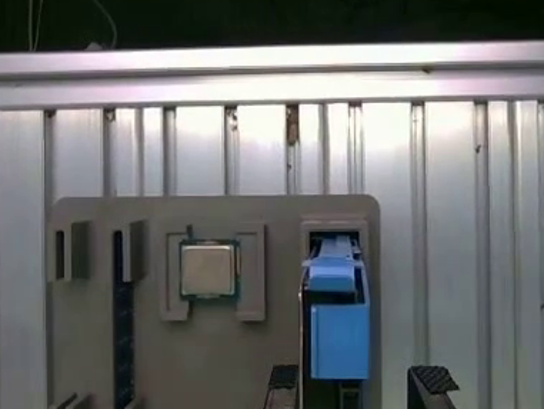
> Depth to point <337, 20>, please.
1165 mm.
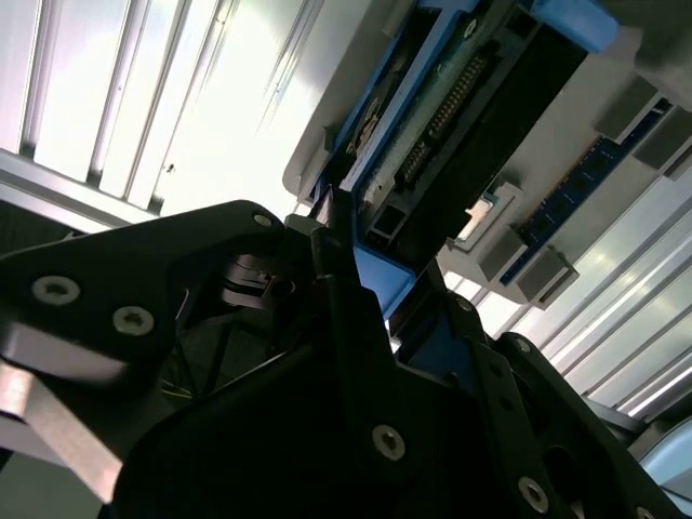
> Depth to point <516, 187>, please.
262 mm.
